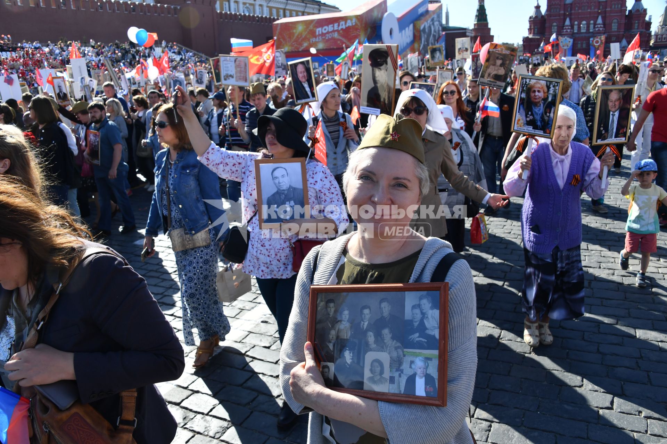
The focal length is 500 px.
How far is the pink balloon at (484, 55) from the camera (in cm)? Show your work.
Endpoints: (488, 42), (482, 64)
Physical span ≈ 37.7 cm
Apparent span = √((488 - 482)² + (64 - 42)²) = 23 px
Depth = focal length × physical span / apparent span = 500 × 37.7 / 23 = 819.6 cm
